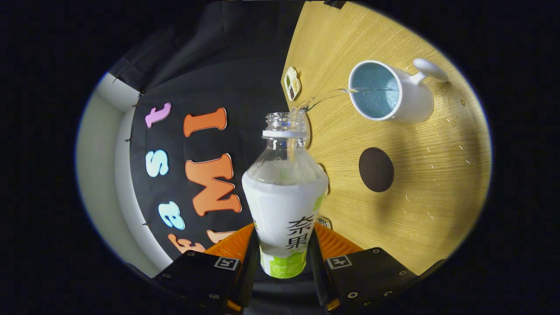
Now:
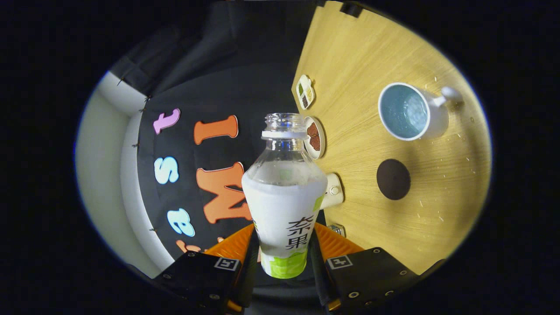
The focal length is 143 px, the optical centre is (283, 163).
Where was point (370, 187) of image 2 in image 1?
[353, 178]
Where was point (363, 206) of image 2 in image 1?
[347, 198]
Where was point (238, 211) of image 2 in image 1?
[226, 203]
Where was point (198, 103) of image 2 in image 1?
[189, 97]
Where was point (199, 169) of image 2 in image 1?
[188, 162]
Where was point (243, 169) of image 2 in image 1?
[230, 161]
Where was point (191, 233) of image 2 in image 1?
[182, 226]
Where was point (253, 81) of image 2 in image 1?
[243, 74]
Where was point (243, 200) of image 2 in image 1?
[232, 193]
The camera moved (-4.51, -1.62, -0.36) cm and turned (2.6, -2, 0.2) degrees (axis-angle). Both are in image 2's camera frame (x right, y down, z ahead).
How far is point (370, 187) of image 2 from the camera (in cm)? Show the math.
Match in image 1: (353, 178)
Lens distortion: too large to triangulate
Estimated depth ≈ 34.6 cm
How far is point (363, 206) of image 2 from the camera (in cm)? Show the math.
Match in image 1: (347, 198)
Lens distortion: too large to triangulate
Estimated depth ≈ 38.2 cm
